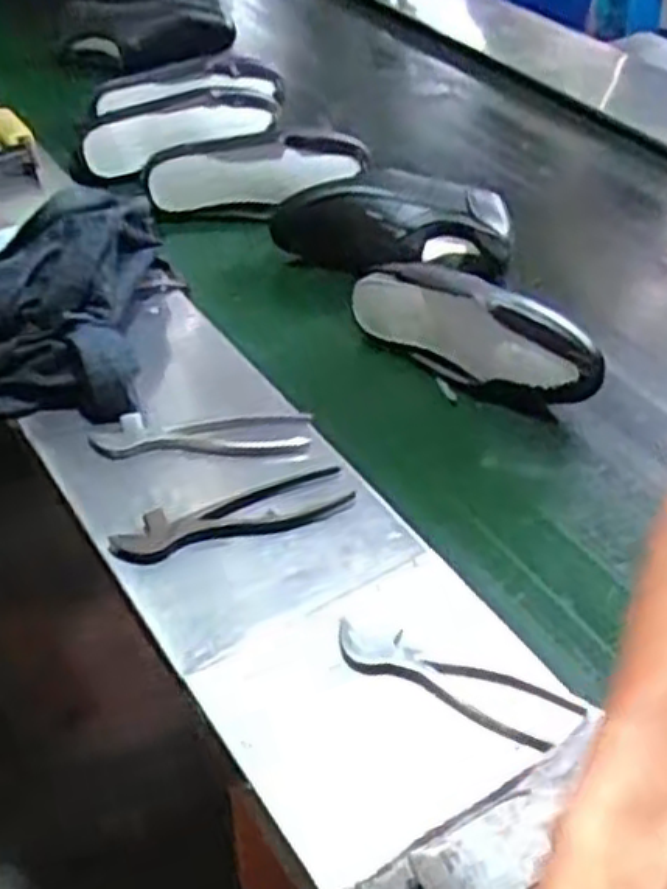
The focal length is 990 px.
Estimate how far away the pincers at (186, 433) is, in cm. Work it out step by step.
Endpoints: (88, 439), (308, 435)
Real span ≈ 20.0 cm
Apparent span = √((308 − 88)² + (439 − 435)²) = 220 px
Distance = focal length × real span / apparent span = 990 × 20.0 / 220 = 90.0 cm
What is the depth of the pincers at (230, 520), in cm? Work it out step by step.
Endpoints: (108, 549), (351, 489)
Real span ≈ 20.8 cm
Apparent span = √((351 − 108)² + (549 − 489)²) = 250 px
Distance = focal length × real span / apparent span = 990 × 20.8 / 250 = 82.4 cm
